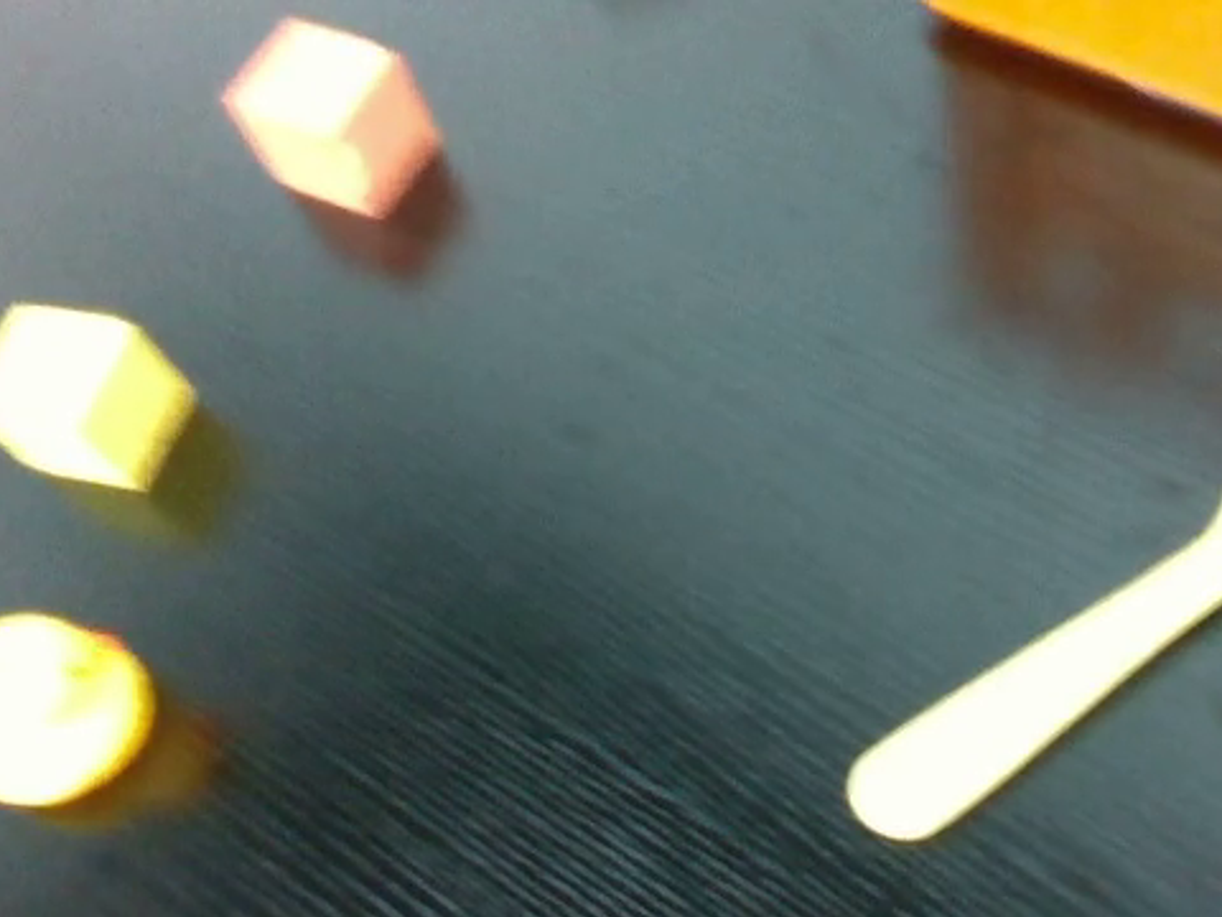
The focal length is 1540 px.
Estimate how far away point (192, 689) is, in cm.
42.1
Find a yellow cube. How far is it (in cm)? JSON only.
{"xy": [75, 388], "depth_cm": 43.0}
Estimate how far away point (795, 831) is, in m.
0.377
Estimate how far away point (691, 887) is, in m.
0.375
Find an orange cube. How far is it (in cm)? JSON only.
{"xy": [329, 108], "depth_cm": 46.4}
